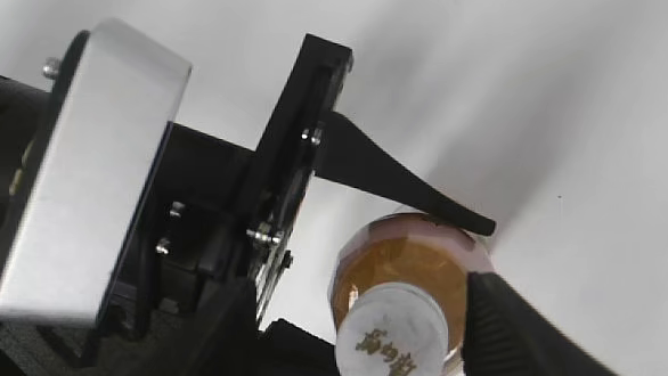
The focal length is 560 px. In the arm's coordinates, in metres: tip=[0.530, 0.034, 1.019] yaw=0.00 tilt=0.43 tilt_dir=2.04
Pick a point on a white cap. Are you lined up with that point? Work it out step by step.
White cap: pixel (391, 349)
Spot straight below the gripper: (384, 287)
Gap right in the picture ~ 0.003 m
Gap up in the picture ~ -0.015 m
Picture right, in the arm's axes = (cos(yaw), sin(yaw)) = (cos(0.00), sin(0.00)) = (1.000, 0.000)
Picture up, in the arm's axes = (-sin(yaw), cos(yaw)) = (0.000, 1.000)
Move = gap right * picture right + gap up * picture up = 0.003 * (1.000, 0.000) + (-0.015) * (0.000, 1.000) = (0.003, -0.015) m
New position = tip + move = (0.530, 0.034) + (0.003, -0.015) = (0.533, 0.019) m
Distance to move = sqrt(0.003**2 + (-0.015)**2) = 0.015 m
Lined up (within 0.02 m)? 0.015 < 0.02, so yes
